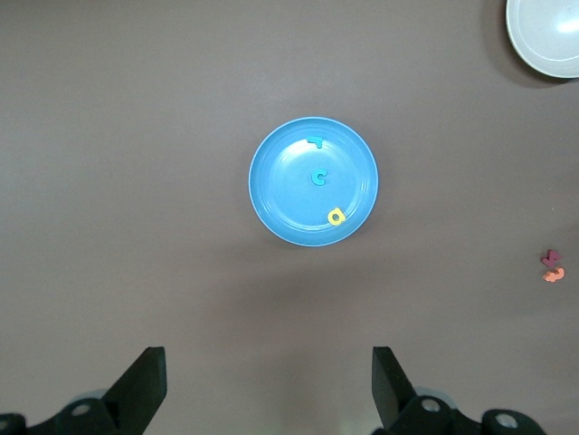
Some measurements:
I need the approach-axis distance from the fingertips to the blue plate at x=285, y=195. -> about 39.9 cm
